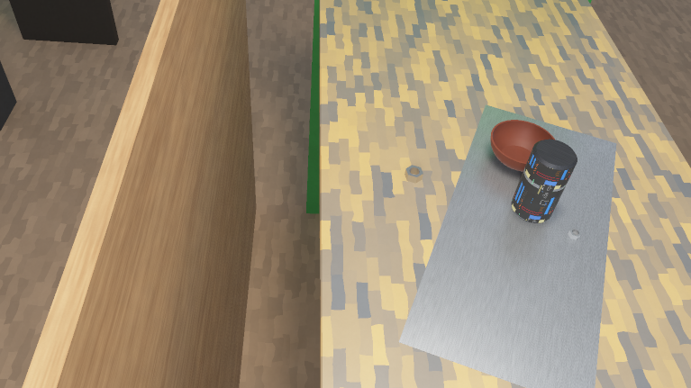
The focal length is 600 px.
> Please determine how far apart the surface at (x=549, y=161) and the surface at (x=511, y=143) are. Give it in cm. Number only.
21.0
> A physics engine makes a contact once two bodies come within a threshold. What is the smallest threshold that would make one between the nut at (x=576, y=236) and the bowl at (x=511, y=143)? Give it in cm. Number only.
11.7
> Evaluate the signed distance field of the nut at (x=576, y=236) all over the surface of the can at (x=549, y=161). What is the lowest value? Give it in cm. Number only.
3.6
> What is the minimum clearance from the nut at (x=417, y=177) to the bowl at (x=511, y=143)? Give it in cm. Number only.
12.9
